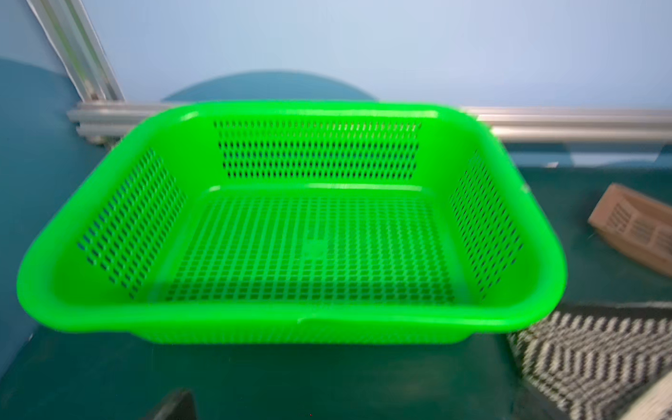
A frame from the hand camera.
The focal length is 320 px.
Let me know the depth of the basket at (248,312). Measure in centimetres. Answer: 18.7 cm
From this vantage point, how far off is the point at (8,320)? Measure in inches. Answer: 12.0 in
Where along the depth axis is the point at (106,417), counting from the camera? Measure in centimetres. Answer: 24.3 cm
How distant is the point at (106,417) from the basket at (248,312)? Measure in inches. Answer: 6.0 in
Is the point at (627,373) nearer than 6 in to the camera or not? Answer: no
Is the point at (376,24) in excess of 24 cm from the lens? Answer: yes
